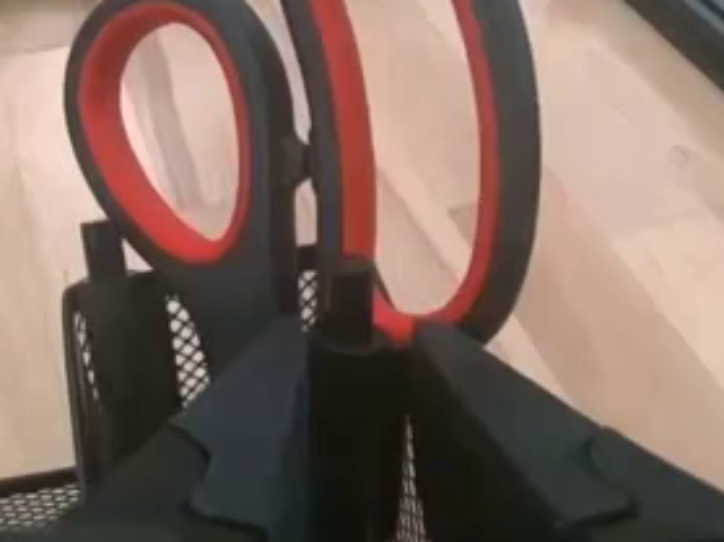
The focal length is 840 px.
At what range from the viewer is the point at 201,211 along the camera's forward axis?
0.949 feet

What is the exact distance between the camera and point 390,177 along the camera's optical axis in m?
0.312

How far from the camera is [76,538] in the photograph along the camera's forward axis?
1.37 inches

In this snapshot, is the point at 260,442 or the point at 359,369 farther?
the point at 359,369

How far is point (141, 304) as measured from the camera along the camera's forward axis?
5.50 inches

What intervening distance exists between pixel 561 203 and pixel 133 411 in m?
0.212

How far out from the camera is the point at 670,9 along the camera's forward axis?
1.290 ft

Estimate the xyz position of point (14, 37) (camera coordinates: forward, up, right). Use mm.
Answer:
(342, 99, -148)

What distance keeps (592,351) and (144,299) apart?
0.562 ft

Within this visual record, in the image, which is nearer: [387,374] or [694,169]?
[387,374]

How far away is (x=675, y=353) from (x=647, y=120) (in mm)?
118

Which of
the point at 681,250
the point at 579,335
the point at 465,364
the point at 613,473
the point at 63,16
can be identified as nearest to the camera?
the point at 613,473

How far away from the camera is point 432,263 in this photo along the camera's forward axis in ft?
0.944

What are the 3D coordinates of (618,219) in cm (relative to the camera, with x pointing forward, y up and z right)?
(31.2, 1.9, 9.1)

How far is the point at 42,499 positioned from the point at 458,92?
0.234 m

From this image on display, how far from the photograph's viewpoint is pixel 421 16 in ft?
1.260

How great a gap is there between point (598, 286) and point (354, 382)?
0.207m

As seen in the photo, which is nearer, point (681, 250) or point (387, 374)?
point (387, 374)

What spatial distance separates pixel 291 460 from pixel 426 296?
20.3cm

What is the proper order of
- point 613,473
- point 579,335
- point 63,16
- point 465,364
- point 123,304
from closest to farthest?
1. point 613,473
2. point 465,364
3. point 123,304
4. point 579,335
5. point 63,16

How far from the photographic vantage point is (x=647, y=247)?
0.305m

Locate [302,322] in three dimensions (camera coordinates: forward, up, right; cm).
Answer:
(10.3, -0.6, -0.8)

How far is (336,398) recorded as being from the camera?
0.098 meters
